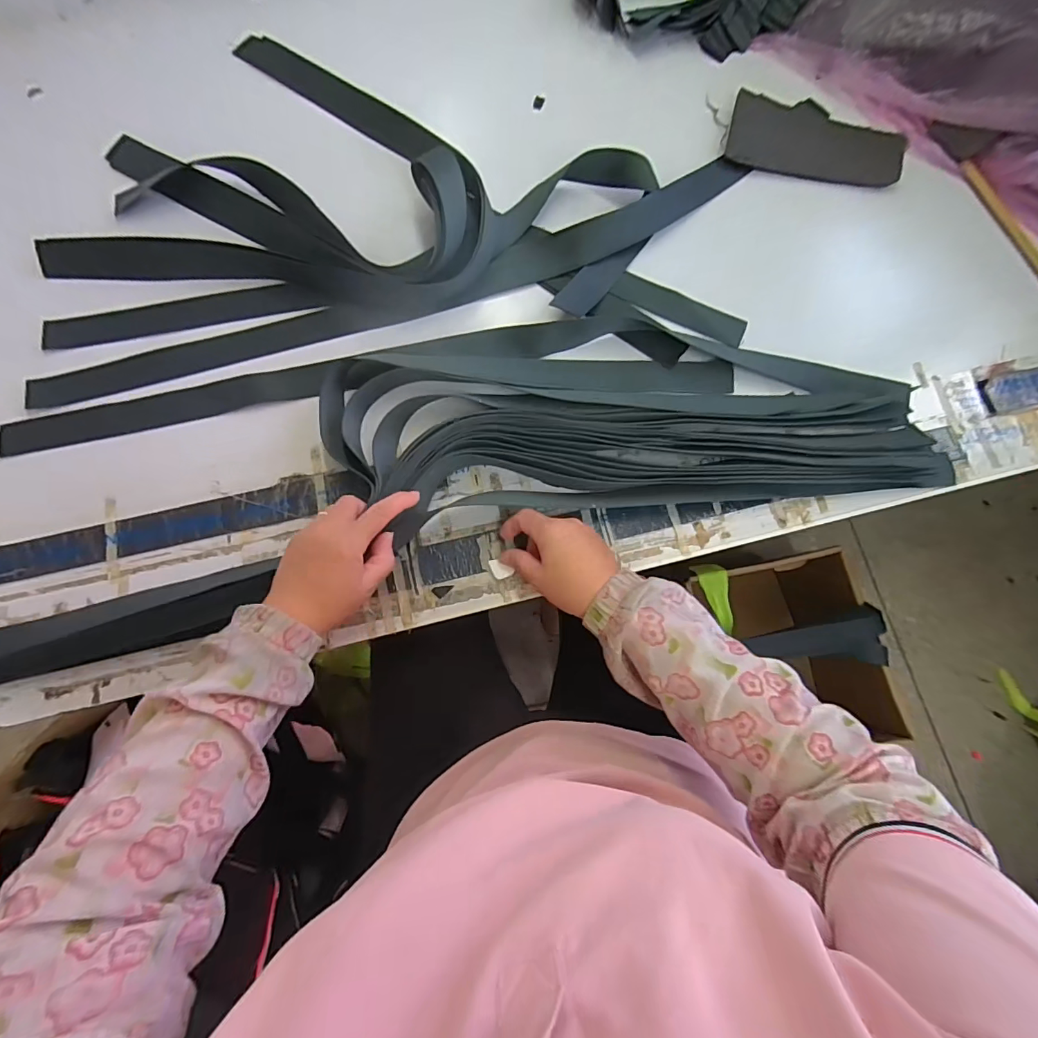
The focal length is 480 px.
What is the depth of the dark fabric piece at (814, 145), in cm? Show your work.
Edge pixels: (729, 124), (904, 157)
Real span ≈ 22.1 cm
Span in pixels = √((904 - 729)² + (157 - 124)²) = 178 px
Depth = focal length · real span / span in pixels = 480 · 22.1 / 178 = 59.6 cm
